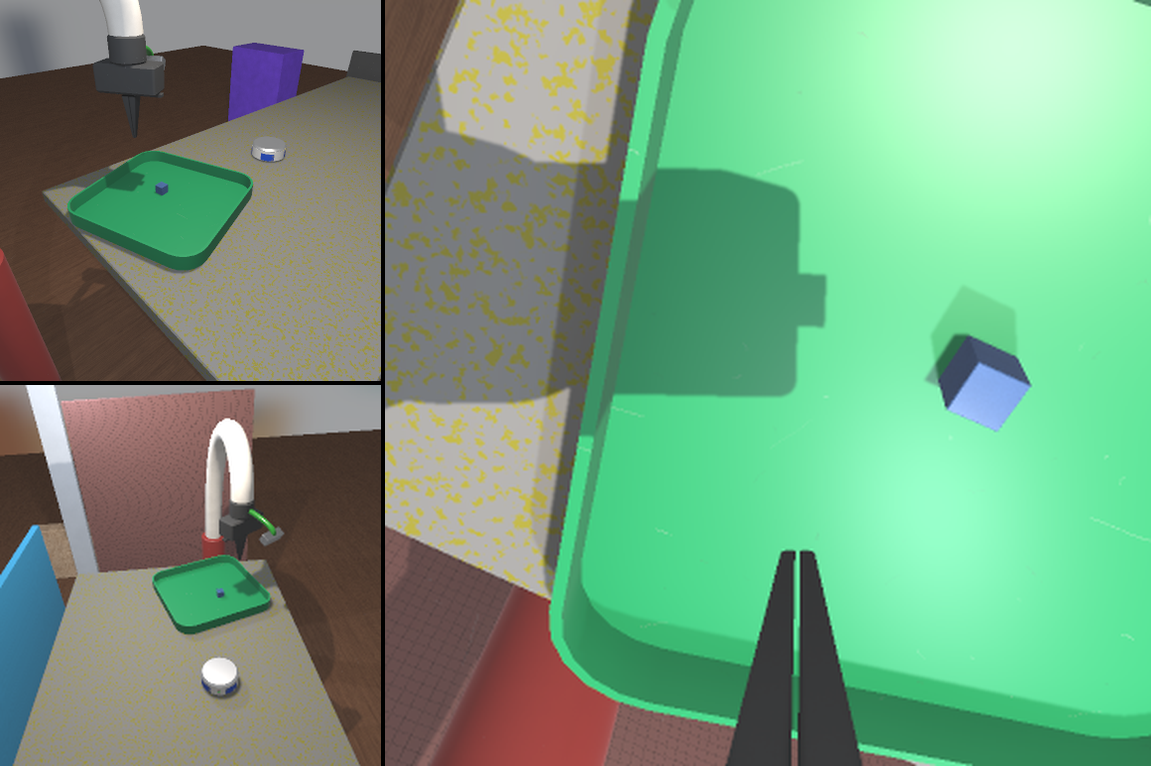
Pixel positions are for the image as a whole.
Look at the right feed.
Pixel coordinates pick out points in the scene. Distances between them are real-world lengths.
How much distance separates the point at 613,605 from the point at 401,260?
15.5cm

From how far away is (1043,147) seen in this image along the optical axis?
0.693ft

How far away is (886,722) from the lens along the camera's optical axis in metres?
0.320

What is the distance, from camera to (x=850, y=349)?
0.812 ft

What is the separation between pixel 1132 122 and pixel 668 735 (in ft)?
2.187

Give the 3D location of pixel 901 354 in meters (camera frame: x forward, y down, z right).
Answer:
(0.247, -0.009, 0.044)

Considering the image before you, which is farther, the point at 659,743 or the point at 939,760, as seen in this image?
the point at 659,743

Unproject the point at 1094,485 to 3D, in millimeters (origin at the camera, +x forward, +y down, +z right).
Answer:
(270, 38, 119)

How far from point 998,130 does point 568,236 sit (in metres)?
0.131

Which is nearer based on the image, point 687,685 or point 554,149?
point 554,149

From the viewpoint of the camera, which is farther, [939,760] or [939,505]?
[939,760]

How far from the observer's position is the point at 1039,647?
31.4cm

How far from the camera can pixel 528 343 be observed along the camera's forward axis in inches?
10.10

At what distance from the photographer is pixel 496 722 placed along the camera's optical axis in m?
0.405

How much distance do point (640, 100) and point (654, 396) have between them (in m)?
0.105

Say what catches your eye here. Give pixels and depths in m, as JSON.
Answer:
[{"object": "cube", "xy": [984, 383], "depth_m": 0.229}]

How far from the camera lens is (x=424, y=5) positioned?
2.809 feet

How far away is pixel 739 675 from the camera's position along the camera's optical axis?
0.322 m
